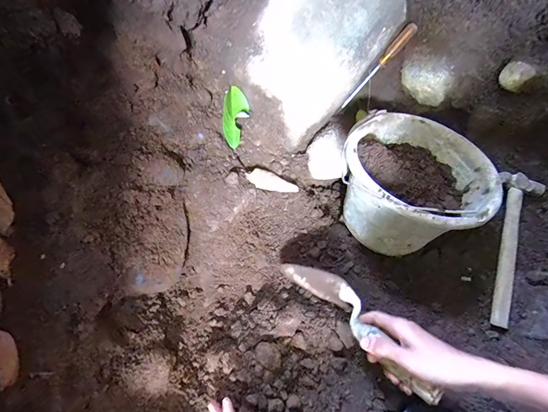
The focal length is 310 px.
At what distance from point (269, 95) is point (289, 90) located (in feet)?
0.135

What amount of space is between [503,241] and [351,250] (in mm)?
252

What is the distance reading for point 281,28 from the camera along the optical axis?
566 mm

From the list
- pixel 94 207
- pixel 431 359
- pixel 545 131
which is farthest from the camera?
pixel 545 131

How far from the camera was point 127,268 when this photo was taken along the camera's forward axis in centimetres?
43.3

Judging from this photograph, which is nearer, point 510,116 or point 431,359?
point 431,359

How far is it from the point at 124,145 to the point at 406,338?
1.607 feet

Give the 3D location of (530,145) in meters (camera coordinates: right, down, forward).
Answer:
(0.451, -0.106, 0.550)

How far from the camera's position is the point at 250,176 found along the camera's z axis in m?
0.571

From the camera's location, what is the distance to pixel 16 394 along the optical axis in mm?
307

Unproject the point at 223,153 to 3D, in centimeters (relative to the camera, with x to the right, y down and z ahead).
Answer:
(-9.3, -9.7, 58.1)

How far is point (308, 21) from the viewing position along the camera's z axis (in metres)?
0.537

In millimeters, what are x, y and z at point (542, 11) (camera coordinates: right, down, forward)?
(422, -306, 492)

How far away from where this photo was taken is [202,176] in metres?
0.550

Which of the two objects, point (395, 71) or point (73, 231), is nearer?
point (73, 231)

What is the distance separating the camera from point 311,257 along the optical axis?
0.592 metres

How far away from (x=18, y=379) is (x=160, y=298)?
0.684ft

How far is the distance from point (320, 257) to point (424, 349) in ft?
0.795

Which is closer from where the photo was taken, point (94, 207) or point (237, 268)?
point (94, 207)

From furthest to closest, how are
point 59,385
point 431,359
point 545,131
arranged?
point 545,131, point 431,359, point 59,385

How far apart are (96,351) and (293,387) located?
0.963 feet

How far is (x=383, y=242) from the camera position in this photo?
54.6 centimetres

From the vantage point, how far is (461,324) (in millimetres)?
519
